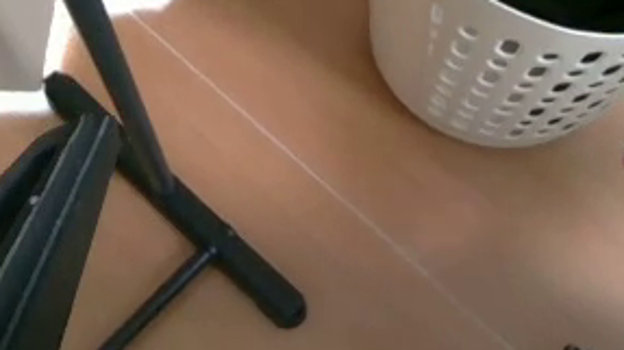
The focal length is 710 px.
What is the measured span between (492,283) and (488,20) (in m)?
0.357

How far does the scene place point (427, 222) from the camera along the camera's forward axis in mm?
833

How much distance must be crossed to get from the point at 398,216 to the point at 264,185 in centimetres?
16.2

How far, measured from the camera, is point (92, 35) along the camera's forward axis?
457 millimetres

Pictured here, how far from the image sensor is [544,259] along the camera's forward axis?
82.4 centimetres

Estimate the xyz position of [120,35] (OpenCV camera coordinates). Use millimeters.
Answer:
(-242, -178, 905)

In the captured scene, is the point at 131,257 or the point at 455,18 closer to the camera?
the point at 455,18

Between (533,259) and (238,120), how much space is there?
386 millimetres

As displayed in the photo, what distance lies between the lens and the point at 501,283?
0.812 metres

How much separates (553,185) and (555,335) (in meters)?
0.179

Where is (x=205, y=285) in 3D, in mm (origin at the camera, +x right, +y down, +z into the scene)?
(-117, 122, 796)

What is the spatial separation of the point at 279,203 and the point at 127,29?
1.000ft

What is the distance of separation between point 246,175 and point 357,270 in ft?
0.563

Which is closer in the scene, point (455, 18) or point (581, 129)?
point (455, 18)

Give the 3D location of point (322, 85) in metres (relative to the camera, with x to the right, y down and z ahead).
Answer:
(0.015, -0.112, 0.890)

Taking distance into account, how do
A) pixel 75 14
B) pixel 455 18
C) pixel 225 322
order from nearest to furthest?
pixel 75 14
pixel 455 18
pixel 225 322

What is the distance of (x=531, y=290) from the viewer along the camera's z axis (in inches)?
31.95

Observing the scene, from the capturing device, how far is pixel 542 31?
0.545 meters

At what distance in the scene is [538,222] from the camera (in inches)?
33.01

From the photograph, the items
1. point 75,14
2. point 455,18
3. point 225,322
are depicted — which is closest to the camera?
point 75,14

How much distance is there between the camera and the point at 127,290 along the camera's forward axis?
0.791m

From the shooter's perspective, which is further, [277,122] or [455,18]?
[277,122]

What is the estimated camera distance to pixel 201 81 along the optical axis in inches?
34.91
